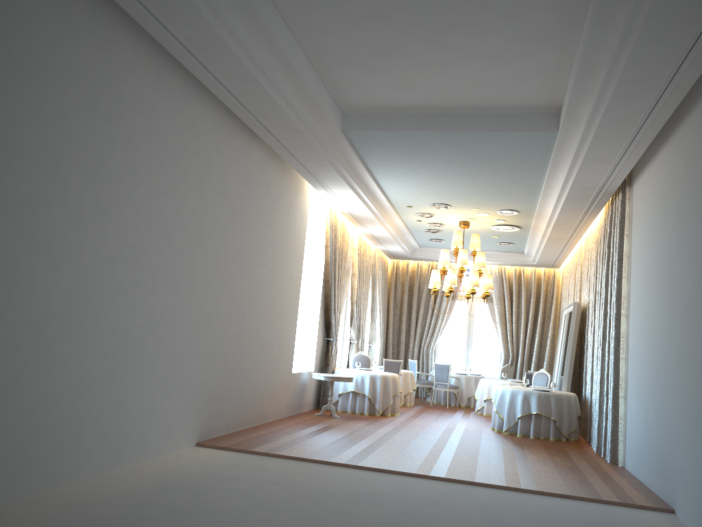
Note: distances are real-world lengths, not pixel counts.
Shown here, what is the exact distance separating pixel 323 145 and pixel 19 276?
4.87 m

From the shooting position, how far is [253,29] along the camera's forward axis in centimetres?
581

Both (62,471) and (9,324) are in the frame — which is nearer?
(9,324)

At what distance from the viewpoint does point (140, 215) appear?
19.9ft

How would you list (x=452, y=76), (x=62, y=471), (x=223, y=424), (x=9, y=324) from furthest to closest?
(x=223, y=424) > (x=452, y=76) > (x=62, y=471) > (x=9, y=324)

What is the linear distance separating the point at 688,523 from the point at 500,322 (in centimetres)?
1189

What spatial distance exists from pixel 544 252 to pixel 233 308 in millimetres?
9365

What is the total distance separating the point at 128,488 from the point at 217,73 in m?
4.14

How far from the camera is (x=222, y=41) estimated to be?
5.69 metres

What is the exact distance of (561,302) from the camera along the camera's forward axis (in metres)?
17.0

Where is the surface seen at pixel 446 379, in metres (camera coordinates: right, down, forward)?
(2.44, 2.95, 15.53)

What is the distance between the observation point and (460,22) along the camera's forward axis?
591 cm

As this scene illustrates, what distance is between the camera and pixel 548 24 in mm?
5810

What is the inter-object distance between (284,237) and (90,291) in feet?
16.1

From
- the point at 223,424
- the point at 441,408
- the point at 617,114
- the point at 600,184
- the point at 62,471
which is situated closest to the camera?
the point at 62,471

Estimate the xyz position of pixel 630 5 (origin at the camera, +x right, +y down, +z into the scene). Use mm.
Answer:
(2176, -2011, 4736)

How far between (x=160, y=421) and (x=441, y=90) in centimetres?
508

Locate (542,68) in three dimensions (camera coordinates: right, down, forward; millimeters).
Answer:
(2109, -2146, 6691)

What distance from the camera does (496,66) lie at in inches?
265

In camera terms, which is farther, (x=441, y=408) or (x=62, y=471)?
(x=441, y=408)

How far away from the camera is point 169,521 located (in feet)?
14.8

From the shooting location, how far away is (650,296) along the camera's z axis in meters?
7.72

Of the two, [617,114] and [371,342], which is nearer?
[617,114]
